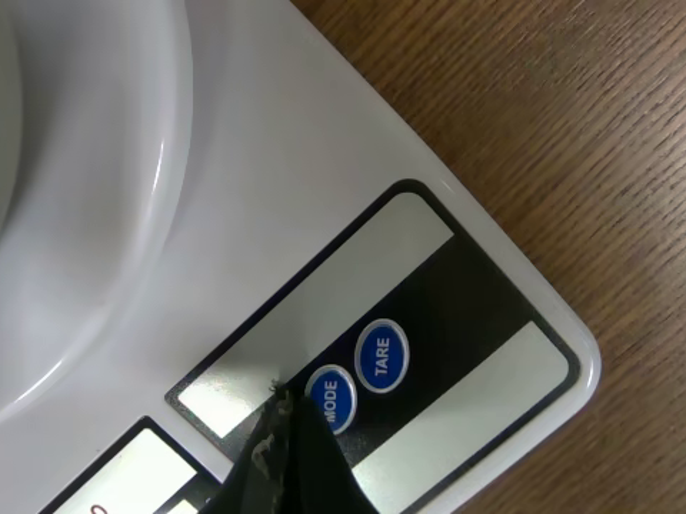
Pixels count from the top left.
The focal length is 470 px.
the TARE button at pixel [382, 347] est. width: 1.1 cm.
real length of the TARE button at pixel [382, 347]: 1.6 cm.
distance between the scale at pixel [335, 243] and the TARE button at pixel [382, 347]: 2.3 cm.
